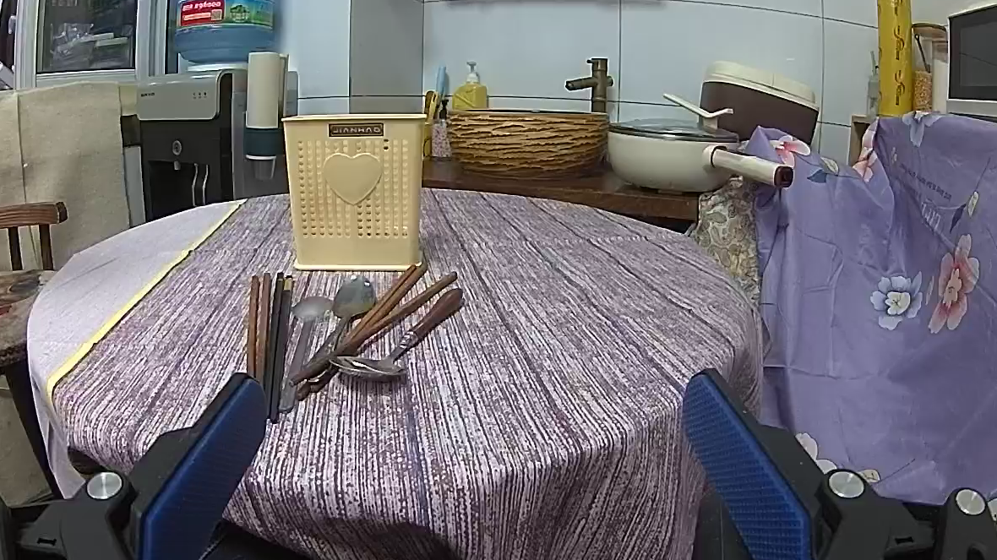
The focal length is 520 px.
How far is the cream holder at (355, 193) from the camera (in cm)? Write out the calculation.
Actual span ≈ 13.0 cm
Edge pixels: (290, 192), (420, 192)
Span in the image = 420 - 290 = 130 px
Distance from the camera = focal length × actual span / span in the image = 520 × 13.0 / 130 = 52.0 cm
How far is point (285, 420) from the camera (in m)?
0.264
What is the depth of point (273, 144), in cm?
105.4
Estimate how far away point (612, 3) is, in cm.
131.1
